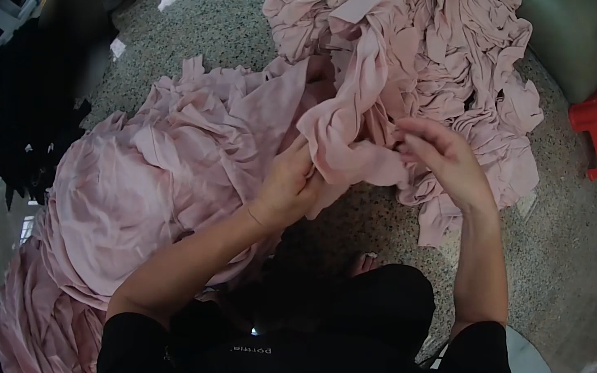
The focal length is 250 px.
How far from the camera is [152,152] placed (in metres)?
0.345

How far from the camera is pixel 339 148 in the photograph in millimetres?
251

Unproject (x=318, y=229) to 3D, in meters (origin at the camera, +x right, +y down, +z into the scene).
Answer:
(0.050, 0.106, 0.624)

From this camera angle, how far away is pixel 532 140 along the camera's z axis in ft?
1.989

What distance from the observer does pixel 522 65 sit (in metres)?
0.602

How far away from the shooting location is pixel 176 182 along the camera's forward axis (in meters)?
0.346

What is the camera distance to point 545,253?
60.9 centimetres

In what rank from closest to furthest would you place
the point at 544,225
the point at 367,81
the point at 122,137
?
the point at 367,81 → the point at 122,137 → the point at 544,225

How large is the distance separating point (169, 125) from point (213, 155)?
0.131 m

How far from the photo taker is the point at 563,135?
59.8 centimetres

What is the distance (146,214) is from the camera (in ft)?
1.173

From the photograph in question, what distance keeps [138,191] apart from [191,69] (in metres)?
0.431

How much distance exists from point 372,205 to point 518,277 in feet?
2.222

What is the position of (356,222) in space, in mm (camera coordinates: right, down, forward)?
(147, 92, 628)

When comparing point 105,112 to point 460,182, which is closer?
point 460,182

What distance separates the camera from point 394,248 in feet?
2.057

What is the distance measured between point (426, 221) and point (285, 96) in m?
0.483

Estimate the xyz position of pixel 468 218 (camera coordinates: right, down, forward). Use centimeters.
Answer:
(19.3, 3.9, 24.1)

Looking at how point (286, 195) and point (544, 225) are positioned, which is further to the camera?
point (544, 225)

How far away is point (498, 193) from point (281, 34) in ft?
2.189

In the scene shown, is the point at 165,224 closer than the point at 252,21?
Yes

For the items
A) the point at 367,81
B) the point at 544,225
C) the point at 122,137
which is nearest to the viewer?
the point at 367,81

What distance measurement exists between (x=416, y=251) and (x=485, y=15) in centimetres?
73.2
